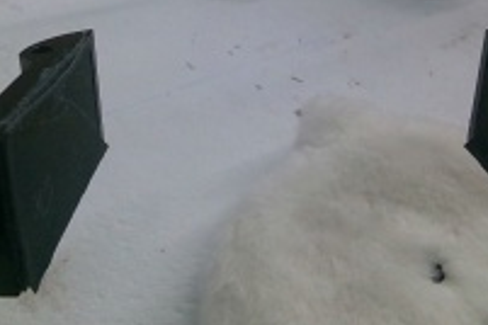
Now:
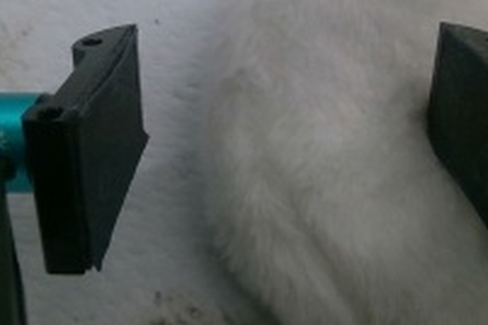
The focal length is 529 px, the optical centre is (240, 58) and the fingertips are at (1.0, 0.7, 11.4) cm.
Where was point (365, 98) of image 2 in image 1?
[314, 299]
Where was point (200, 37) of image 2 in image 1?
[194, 262]
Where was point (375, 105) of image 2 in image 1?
[322, 303]
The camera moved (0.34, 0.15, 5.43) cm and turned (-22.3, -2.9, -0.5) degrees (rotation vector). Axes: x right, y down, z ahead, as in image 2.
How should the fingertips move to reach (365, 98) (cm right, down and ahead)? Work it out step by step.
Same point in image 1: (314, 299)
Lens distortion: small
Corrected for the turn = (314, 299) rotated by (22.3, 2.9, 0.5) degrees = (333, 80)
Disparity in x = 333 - 365 = -32 px
Pixels from centre = 333 - 240 = 93 px
Depth = (focal length × move right - pixels from centre × move ahead) / disparity = (529 × 0.34 - 93 × 5.43) / (-32) = (179.86 - 504.99) / (-32) = -325.13 / (-32) = 10.2 cm
Right of the camera = (x - centre x) × depth / focal length = (365 - 240) × 10.2 / 529 = 2.4 cm
Down from the camera = (y - centre y) × depth / focal length = (98 - 58) × 10.2 / 529 = 0.8 cm
Offset = (right, down, depth) - fingertips = (2.4, 0.8, 10.2) - (1.0, 0.7, 11.4) = (1.4, 0.1, -1.2) cm
Would the fingertips close on that exact spot? yes
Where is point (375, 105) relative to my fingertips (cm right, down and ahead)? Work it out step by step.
Same point in image 1: (322, 303)
Lens distortion: small
Corrected for the turn = (322, 303) rotated by (22.3, 2.9, 0.5) degrees = (340, 83)
Disparity in x = 340 - 375 = -35 px
Pixels from centre = 340 - 240 = 100 px
Depth = (focal length × move right - pixels from centre × move ahead) / disparity = (529 × 0.34 - 100 × 5.43) / (-35) = (179.86 - 543) / (-35) = -363.14 / (-35) = 10.4 cm
Right of the camera = (x - centre x) × depth / focal length = (375 - 240) × 10.4 / 529 = 2.7 cm
Down from the camera = (y - centre y) × depth / focal length = (105 - 58) × 10.4 / 529 = 0.9 cm
Offset = (right, down, depth) - fingertips = (2.7, 0.9, 10.4) - (1.0, 0.7, 11.4) = (1.7, 0.2, -1.0) cm
Would the fingertips close on that exact spot? yes
